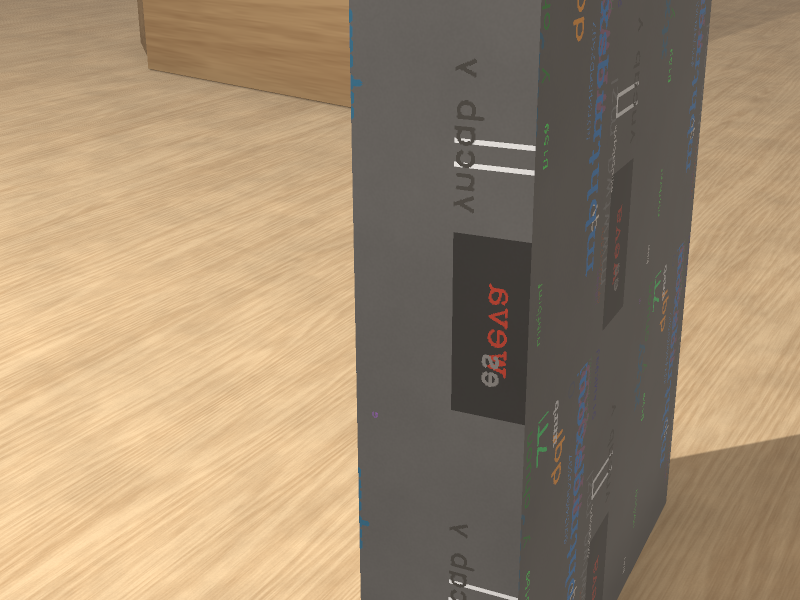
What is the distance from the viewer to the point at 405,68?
0.978ft

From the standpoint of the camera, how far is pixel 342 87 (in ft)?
4.60

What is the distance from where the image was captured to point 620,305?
398 millimetres

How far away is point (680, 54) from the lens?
1.388ft

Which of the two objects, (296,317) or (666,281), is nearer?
(666,281)

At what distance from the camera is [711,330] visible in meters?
0.74

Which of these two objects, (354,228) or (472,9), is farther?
(354,228)

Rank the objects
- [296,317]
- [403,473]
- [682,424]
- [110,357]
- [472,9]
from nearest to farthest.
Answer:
[472,9] → [403,473] → [682,424] → [110,357] → [296,317]

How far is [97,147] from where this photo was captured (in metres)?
1.22

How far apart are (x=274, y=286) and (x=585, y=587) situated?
45.1cm

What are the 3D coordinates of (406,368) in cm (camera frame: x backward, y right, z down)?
(-32.9, 0.2, 2.0)

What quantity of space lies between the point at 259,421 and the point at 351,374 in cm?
7.7

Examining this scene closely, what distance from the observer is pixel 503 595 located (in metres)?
0.34

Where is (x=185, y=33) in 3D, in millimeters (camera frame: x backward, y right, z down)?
(-1587, -297, -369)

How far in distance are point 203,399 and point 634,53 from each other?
368 millimetres

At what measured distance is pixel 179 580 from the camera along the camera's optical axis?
1.600 feet

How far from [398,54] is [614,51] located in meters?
0.08

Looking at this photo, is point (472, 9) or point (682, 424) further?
point (682, 424)

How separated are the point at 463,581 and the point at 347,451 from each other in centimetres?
25.3

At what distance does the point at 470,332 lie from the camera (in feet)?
1.03

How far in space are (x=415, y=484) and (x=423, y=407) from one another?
2.6 cm

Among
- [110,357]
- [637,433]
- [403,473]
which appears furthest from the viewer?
[110,357]

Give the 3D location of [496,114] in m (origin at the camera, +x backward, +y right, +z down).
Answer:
(-0.291, 0.025, -0.047)
